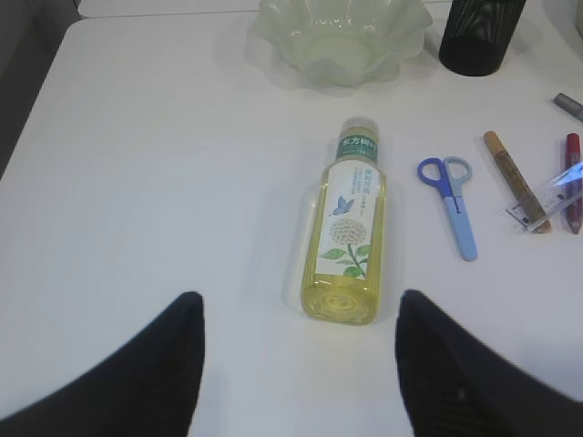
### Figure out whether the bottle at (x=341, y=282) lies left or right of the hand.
right

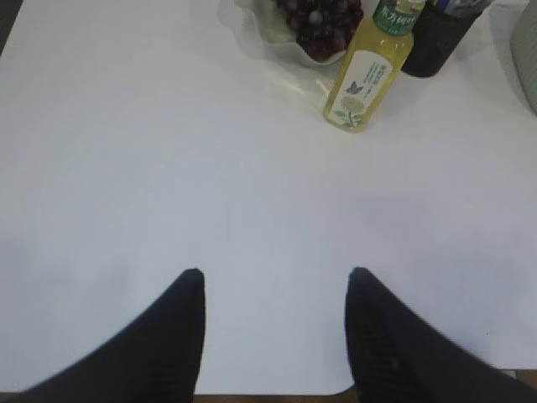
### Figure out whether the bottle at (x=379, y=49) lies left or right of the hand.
right

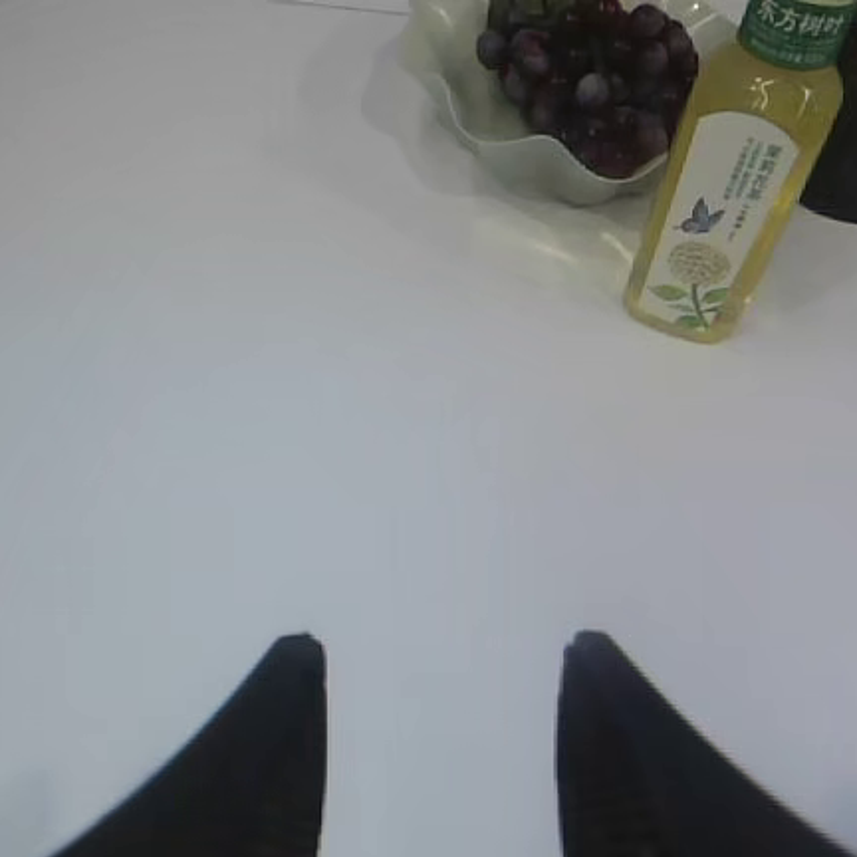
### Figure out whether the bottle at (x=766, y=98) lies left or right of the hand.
right

